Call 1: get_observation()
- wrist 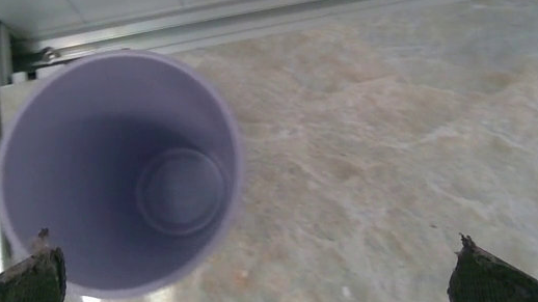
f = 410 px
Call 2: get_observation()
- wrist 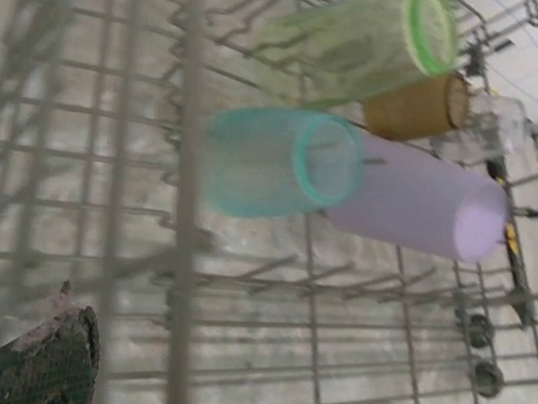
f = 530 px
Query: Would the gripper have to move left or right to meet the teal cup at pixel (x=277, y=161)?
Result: Left
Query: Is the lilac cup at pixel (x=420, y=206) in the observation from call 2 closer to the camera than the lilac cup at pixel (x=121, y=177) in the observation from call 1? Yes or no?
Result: No
